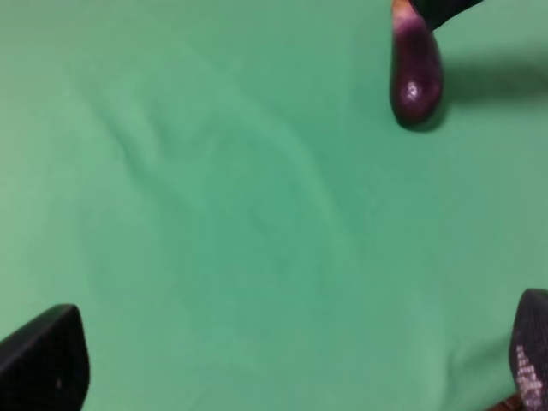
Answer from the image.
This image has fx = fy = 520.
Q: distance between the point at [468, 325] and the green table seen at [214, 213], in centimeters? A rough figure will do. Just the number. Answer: 19
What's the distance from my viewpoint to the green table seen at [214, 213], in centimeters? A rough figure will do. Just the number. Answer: 39
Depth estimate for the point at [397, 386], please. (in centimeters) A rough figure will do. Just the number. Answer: 33
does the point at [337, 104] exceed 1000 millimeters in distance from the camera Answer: No.
